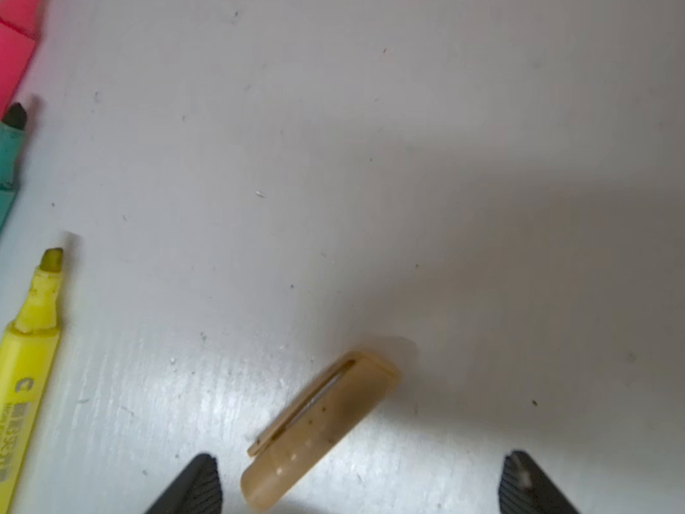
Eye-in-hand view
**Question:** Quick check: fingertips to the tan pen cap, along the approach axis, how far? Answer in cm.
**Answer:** 2.8

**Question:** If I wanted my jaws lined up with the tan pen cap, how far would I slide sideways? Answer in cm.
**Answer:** 1.0 left

